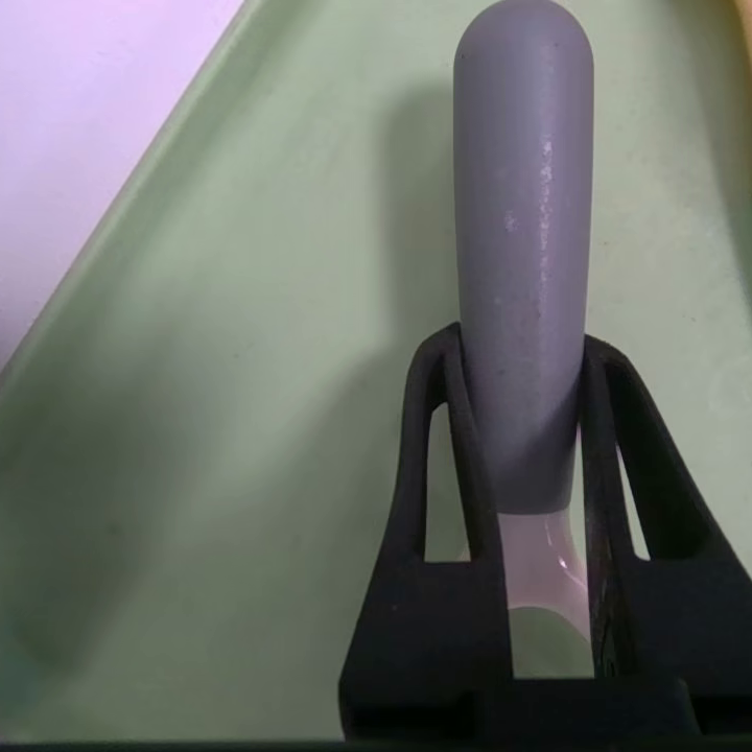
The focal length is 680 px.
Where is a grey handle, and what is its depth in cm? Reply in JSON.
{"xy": [525, 53], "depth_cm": 12.7}
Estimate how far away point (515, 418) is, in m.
0.141
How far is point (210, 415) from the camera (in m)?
0.141
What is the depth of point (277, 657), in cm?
14.2
